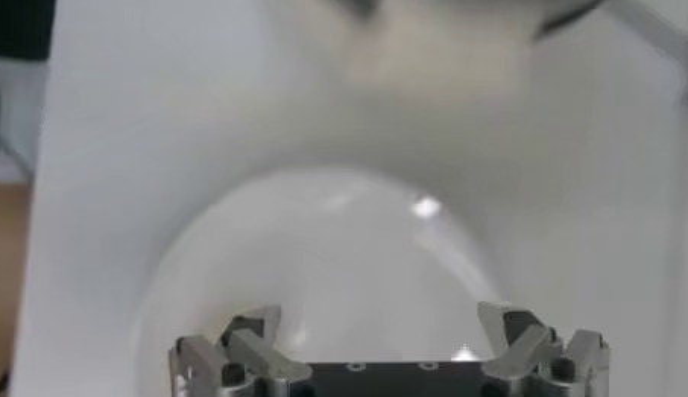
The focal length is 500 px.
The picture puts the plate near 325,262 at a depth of 43 cm.
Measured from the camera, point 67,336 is 41 cm away.
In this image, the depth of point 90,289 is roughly 41 cm.
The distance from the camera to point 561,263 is 47 cm.
